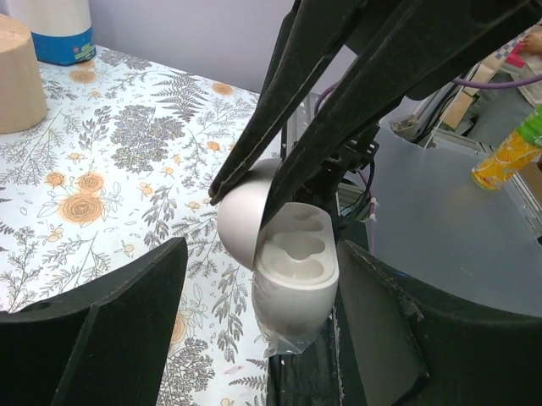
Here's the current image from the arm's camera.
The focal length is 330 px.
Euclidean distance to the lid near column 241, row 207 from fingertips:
6.5 centimeters
